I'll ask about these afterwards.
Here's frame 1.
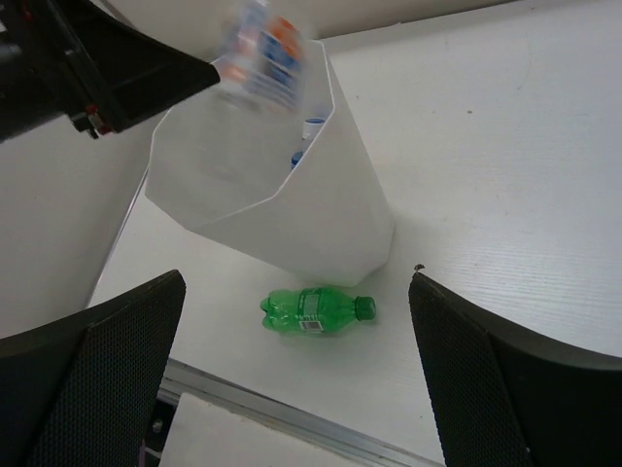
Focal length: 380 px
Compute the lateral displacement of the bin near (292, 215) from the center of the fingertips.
1.0 centimetres left.
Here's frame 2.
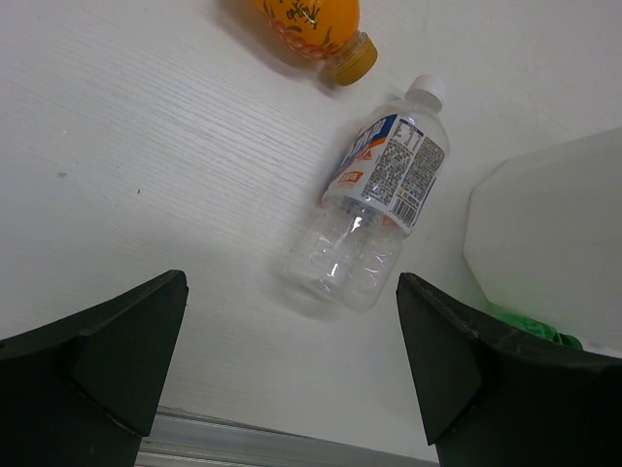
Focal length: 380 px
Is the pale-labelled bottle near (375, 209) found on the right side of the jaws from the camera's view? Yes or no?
Yes.
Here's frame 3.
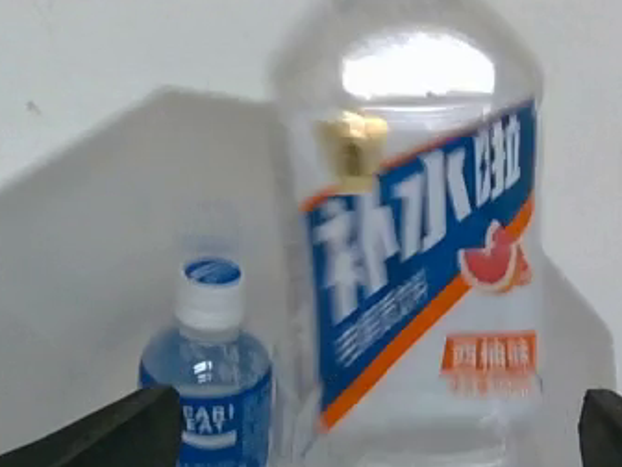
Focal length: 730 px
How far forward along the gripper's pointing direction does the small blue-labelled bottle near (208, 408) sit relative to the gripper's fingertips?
9.1 centimetres.
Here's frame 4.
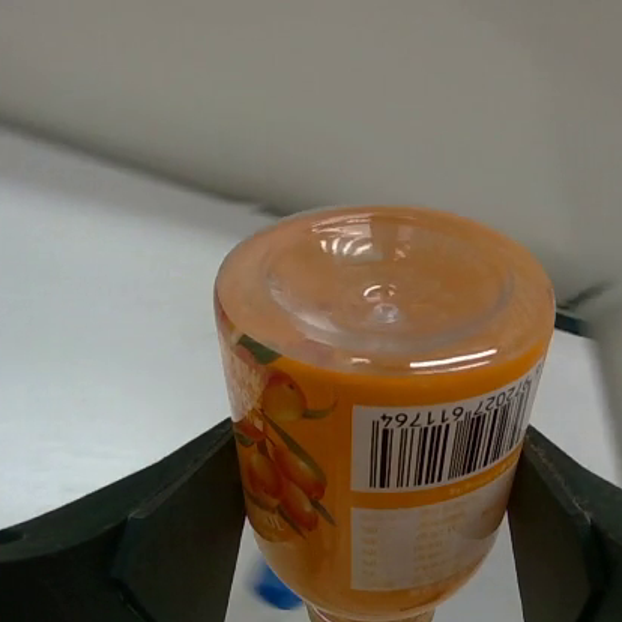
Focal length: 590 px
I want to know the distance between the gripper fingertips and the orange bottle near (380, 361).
6.7 centimetres.
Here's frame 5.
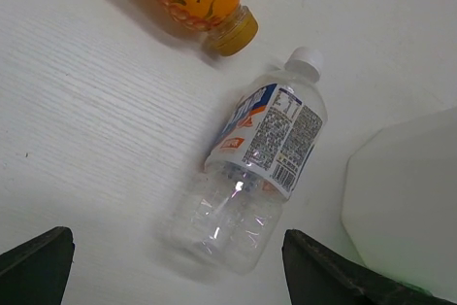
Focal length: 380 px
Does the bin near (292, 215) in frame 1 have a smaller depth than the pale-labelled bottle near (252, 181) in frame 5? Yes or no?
No.
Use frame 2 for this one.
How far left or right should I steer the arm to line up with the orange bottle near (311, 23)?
0.9 centimetres right.
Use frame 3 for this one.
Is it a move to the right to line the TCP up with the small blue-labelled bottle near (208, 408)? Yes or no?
No.
